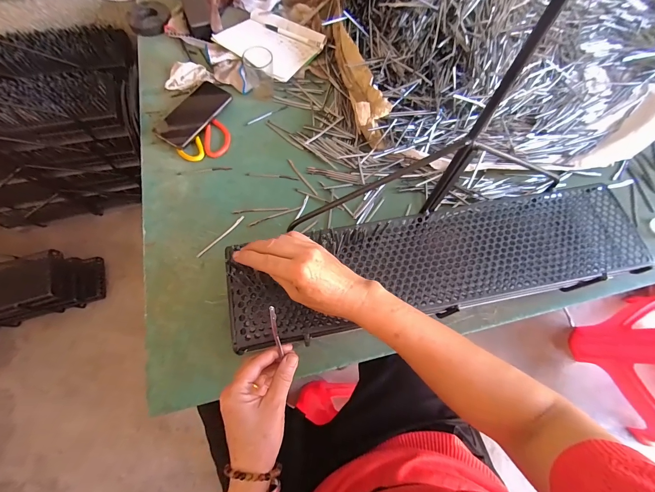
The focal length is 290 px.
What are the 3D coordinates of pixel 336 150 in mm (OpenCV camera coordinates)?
(18, -191, 578)

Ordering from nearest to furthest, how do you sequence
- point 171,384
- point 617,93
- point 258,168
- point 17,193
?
point 171,384, point 258,168, point 617,93, point 17,193

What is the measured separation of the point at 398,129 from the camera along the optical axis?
56.5 centimetres

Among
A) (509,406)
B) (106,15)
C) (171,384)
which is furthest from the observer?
(106,15)

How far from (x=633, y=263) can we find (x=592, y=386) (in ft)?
2.890

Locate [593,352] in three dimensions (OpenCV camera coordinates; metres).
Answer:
(0.921, 0.370, 1.008)

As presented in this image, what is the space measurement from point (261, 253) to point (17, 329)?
1.281 m

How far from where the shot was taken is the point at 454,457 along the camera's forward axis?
391 mm

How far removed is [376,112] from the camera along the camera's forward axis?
1.749ft

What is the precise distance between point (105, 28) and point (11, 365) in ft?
3.686

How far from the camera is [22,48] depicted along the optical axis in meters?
0.790

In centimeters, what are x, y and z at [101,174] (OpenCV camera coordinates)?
(-78.0, -24.9, 100.5)

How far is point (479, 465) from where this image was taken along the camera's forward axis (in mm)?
402

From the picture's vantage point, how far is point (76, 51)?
82.4 cm

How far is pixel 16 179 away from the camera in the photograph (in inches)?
35.06

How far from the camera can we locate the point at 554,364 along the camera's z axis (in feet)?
3.462

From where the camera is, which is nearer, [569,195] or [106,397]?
[569,195]

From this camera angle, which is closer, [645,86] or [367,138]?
[367,138]

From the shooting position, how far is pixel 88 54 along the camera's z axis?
839 millimetres

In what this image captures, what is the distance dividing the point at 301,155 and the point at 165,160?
0.265 meters

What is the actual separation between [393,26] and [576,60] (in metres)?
0.449

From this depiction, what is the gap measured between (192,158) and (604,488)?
67.2 centimetres

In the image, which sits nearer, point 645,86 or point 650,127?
point 650,127
